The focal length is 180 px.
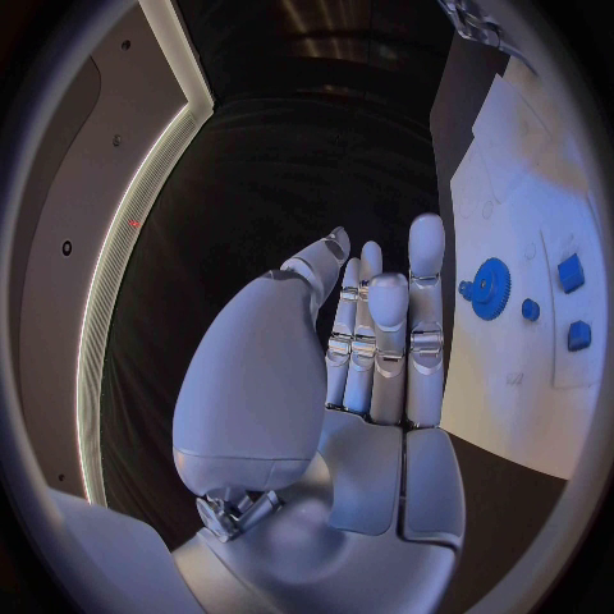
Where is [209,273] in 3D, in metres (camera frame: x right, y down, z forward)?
(-0.445, -0.122, 0.689)

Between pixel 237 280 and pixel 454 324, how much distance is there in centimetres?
69.3

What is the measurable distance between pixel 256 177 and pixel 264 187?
0.09m

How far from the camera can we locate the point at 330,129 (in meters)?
0.74

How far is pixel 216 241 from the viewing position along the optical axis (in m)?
0.71

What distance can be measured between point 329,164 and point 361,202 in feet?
0.75

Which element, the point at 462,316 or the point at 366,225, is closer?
the point at 462,316

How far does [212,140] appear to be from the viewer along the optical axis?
2.932 ft

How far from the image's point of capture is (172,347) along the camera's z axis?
65.7cm

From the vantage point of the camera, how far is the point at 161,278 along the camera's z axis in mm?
734

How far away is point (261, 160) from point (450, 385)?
1.01 m

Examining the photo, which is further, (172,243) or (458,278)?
(172,243)

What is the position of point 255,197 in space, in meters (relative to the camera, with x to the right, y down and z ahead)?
(-0.252, -0.406, 0.722)

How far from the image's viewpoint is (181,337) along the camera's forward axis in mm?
659

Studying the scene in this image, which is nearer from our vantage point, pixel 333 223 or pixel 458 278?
pixel 458 278

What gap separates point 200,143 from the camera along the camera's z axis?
922 millimetres

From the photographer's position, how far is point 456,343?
20.8 centimetres

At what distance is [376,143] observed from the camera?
68.6cm

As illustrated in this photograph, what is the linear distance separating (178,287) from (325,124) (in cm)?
102.4

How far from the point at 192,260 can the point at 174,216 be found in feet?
1.20

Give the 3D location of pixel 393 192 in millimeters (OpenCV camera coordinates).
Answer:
(357, -393, 632)
